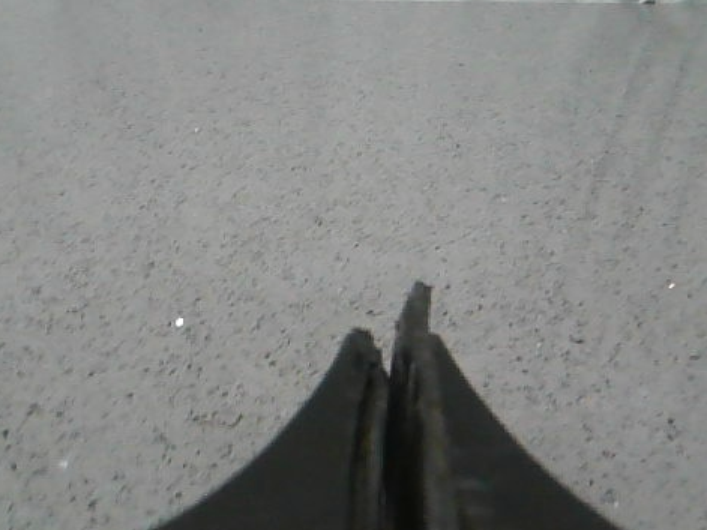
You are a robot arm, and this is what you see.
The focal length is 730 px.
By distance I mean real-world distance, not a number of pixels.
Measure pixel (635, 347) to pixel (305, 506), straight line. around 271 mm
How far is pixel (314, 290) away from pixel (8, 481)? around 141 mm
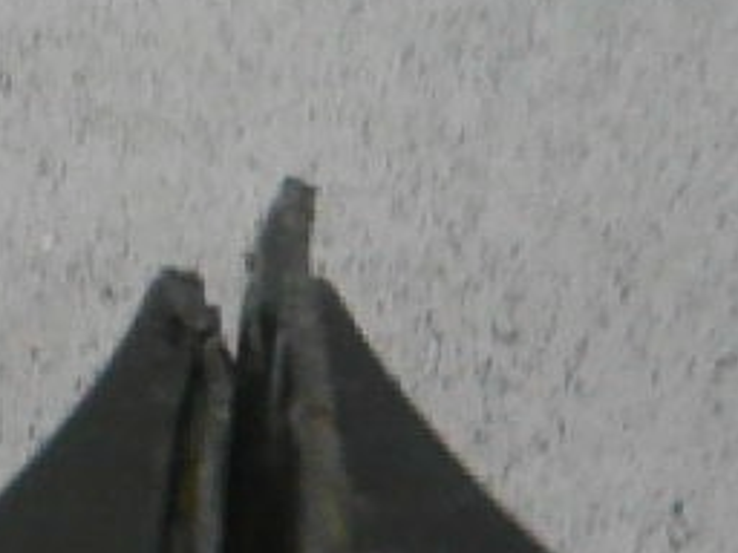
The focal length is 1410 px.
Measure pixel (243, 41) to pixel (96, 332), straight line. around 112 mm
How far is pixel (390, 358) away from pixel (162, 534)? around 236 mm
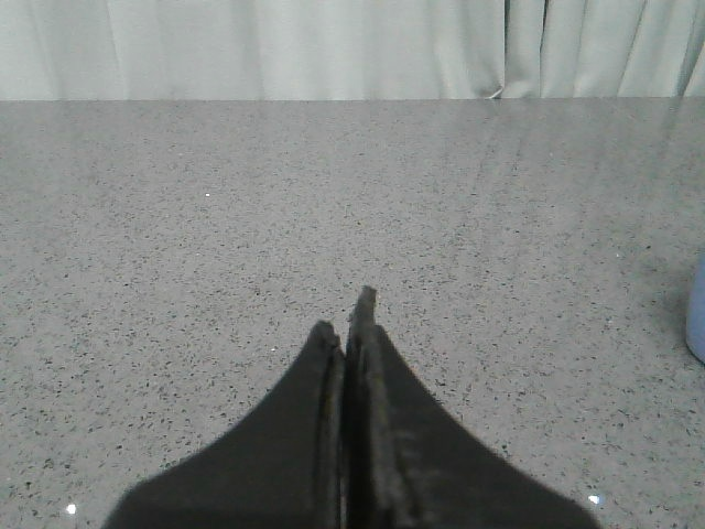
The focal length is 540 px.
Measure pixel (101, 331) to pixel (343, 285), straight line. around 168 mm
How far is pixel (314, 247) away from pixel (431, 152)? around 234 mm
